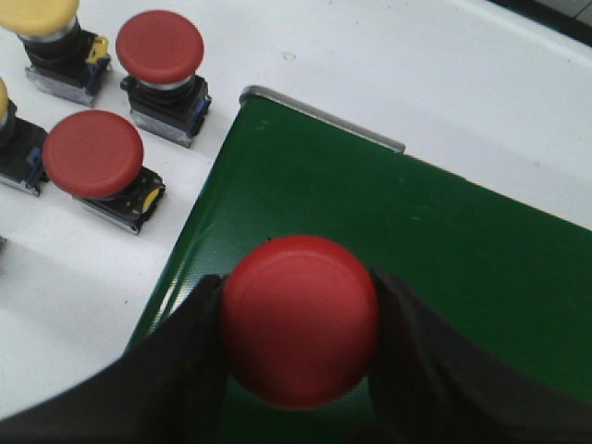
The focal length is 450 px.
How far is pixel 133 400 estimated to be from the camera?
0.065 metres

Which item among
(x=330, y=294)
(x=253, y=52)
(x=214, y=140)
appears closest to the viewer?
(x=330, y=294)

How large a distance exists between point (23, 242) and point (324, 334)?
200 millimetres

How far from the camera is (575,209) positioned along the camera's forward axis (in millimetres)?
301

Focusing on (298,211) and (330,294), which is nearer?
(330,294)

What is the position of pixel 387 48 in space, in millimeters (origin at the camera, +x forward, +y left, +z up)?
(314, -62, 106)

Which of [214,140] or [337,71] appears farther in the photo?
[337,71]

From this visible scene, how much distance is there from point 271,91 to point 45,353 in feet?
0.554

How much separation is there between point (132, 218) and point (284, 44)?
15.6 cm

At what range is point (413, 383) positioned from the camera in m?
0.088

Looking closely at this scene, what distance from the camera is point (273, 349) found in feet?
0.339

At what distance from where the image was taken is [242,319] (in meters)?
0.105

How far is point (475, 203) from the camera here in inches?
8.36

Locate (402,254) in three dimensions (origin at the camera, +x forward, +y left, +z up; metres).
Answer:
(0.199, -0.046, -0.023)

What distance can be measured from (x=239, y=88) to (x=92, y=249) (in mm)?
128

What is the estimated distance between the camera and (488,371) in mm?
76

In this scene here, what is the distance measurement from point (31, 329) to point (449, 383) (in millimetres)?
220

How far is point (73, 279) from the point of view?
23.7cm

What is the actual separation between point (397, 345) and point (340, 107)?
0.708 ft

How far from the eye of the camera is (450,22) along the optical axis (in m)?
0.331

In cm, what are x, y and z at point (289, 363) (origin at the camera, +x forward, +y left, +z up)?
(10.3, 0.2, -3.6)

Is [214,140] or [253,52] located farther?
[253,52]

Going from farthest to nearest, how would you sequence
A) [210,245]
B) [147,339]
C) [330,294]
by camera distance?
[210,245] > [330,294] > [147,339]
